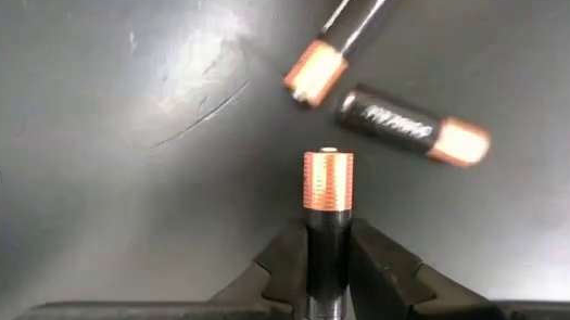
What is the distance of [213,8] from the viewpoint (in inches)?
4.96

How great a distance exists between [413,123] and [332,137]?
0.029 meters

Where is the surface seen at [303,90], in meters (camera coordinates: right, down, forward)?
(0.006, -0.024, 0.122)

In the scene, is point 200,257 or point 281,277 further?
point 200,257

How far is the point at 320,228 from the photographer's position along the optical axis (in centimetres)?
9.7

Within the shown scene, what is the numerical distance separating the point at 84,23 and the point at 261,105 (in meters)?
0.066

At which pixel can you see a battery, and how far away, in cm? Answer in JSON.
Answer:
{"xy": [329, 193], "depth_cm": 9.6}

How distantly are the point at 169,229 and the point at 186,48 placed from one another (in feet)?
0.218

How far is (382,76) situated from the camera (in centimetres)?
13.1

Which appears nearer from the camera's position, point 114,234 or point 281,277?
point 281,277

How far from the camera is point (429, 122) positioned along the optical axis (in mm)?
125

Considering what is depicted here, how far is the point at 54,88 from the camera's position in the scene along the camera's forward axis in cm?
12.3

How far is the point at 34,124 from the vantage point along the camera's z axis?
0.123 metres

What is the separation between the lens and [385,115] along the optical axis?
0.406 ft

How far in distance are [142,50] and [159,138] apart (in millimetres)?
31

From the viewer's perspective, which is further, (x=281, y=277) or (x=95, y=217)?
(x=95, y=217)

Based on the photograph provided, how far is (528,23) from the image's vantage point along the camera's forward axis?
5.29 inches

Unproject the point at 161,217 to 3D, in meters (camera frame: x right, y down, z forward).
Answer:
(-0.046, 0.022, 0.131)
